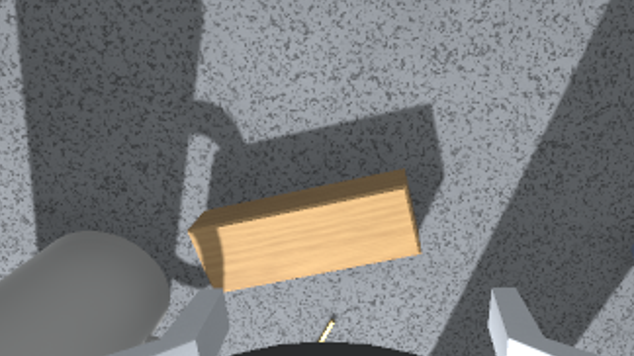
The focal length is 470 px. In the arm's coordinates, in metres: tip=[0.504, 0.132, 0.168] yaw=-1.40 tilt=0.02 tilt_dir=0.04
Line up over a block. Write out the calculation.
Block: pixel (308, 231)
Where the gripper would land: (372, 164)
Gap right in the image ≈ -0.032 m
Gap up in the image ≈ -0.026 m
Image right, in the arm's axes = (cos(yaw), sin(yaw)) = (cos(-1.40), sin(-1.40)) = (0.170, -0.985)
Image up, in the arm's axes = (-sin(yaw), cos(yaw)) = (0.985, 0.170)
Move = gap right × image right + gap up × image up = -0.032 × (0.170, -0.985) + (-0.026) × (0.985, 0.170) = (-0.031, 0.027) m
Target = tip + move = (0.504, 0.132) + (-0.031, 0.027) = (0.473, 0.159) m
Length of the move = √((-0.031)² + 0.027²) = 0.041 m
Lined up before the move (within 0.02 m)? 0.041 ≥ 0.02, so no
